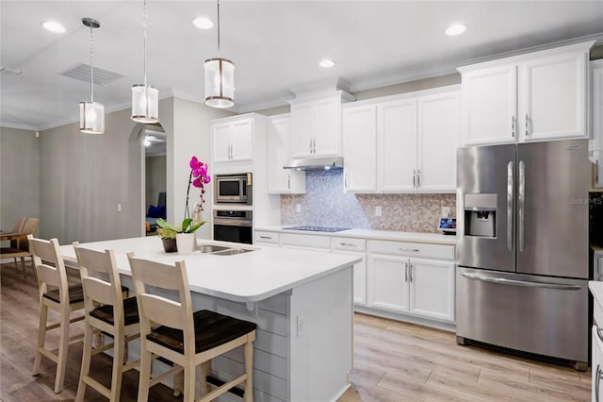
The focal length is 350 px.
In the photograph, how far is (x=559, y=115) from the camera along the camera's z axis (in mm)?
2760

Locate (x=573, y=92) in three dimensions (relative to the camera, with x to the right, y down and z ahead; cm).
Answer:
(210, -83, 271)

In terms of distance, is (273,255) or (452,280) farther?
(452,280)

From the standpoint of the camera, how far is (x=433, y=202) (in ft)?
12.6

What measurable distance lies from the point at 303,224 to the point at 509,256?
101 inches

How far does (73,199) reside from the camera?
654 cm

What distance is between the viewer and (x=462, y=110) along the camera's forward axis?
3.17 metres

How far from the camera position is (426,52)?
335cm

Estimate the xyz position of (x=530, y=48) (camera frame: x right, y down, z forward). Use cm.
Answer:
(207, -138, 318)

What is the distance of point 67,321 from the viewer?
230 cm

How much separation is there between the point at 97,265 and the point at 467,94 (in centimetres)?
315

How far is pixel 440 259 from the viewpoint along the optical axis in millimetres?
3254

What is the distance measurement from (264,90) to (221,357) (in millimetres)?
3444

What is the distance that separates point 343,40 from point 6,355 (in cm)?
382

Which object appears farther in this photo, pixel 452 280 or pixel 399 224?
pixel 399 224

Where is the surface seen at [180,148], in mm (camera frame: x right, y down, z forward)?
(-1593, -688, 4633)

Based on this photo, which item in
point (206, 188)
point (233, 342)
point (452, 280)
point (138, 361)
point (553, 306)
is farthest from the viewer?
point (206, 188)

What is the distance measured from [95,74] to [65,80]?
645 mm

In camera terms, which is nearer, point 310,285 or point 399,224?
point 310,285

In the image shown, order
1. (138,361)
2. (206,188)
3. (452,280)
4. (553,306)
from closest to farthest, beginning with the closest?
(138,361)
(553,306)
(452,280)
(206,188)

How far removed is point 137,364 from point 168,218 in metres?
2.72

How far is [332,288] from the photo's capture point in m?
2.12

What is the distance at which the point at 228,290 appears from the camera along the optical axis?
1521mm
